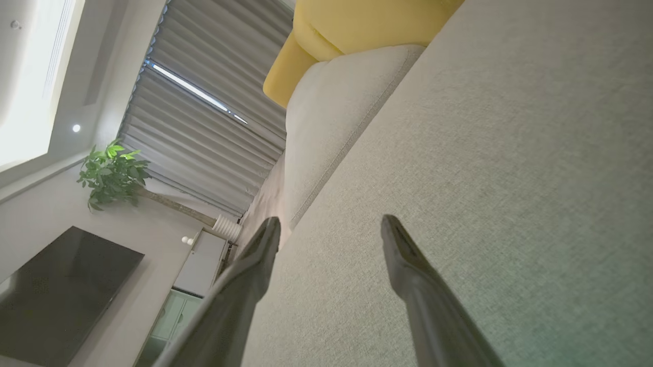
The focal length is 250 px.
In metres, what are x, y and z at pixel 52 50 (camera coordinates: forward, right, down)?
(2.078, -2.450, -1.374)

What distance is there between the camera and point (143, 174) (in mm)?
2945

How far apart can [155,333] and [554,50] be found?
253.2cm

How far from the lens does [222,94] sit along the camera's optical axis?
3.340 meters

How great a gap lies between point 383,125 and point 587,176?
0.256 meters

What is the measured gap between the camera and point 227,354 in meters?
0.062

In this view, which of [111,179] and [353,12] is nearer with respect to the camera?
[353,12]

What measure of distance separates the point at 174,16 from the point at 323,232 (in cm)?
386.7

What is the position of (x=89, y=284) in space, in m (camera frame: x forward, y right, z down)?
(2.069, -2.027, 0.691)

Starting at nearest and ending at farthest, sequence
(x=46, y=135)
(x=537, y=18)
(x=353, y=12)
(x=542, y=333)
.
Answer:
(x=542, y=333)
(x=537, y=18)
(x=353, y=12)
(x=46, y=135)

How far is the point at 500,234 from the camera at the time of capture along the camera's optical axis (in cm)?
14.7

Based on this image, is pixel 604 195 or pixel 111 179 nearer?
pixel 604 195

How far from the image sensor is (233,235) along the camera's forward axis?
3.414 metres

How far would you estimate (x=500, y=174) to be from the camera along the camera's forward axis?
16.3 centimetres

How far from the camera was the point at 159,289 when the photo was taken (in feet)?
8.251

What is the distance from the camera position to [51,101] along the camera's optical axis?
227.3 centimetres

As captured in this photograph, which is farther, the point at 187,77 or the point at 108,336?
the point at 187,77

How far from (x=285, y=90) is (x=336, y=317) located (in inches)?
109.11

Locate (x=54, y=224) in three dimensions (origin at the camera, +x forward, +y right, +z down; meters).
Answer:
(2.334, -2.657, 0.201)

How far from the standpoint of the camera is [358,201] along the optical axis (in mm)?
294

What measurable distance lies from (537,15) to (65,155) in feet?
14.422

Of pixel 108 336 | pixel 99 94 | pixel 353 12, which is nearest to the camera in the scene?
pixel 353 12

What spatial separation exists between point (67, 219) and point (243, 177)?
205.2 centimetres
